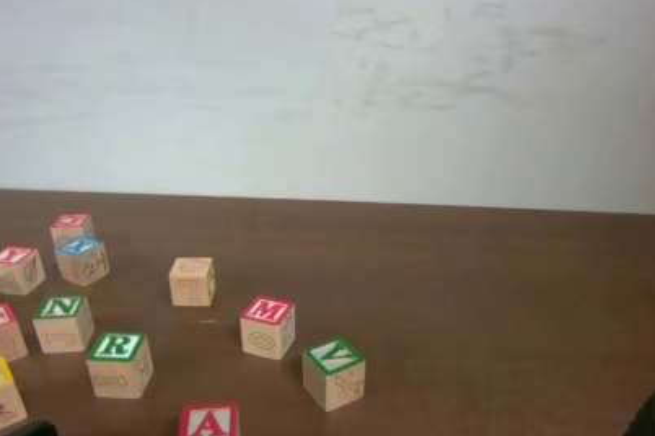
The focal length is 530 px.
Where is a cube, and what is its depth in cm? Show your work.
Pixel: (334, 361)
Edge pixels: (323, 342), (346, 404)
Span in the image = sqrt((346 - 323)^2 + (404 - 342)^2) = 66 px
Real span ≈ 4.2 cm
Distance from the camera = focal length * real span / span in the image = 530 * 4.2 / 66 = 33.7 cm
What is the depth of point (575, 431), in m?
0.32
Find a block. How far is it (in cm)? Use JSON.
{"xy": [207, 435], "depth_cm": 27.7}
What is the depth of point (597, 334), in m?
0.41
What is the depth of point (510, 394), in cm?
34.8
